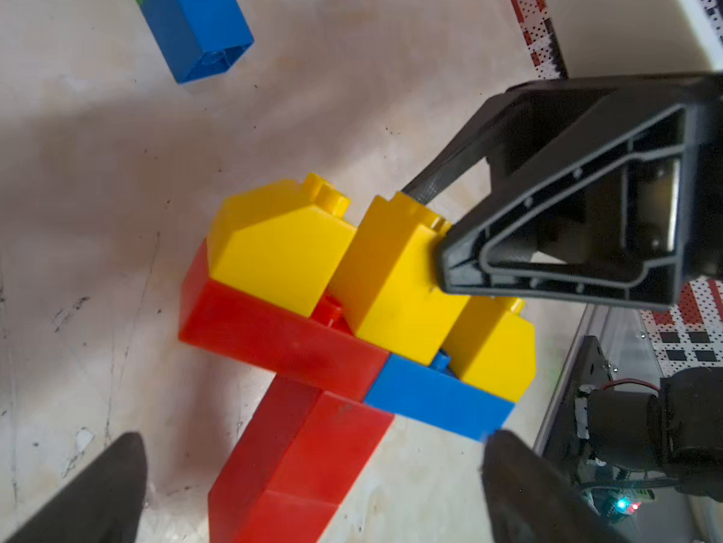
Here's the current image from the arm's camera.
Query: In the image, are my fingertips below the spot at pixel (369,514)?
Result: No.
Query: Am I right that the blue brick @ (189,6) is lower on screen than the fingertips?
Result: No.
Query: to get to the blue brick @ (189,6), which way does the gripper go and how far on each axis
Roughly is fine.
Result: I'd say 6 centimetres left, 9 centimetres up and 14 centimetres forward.
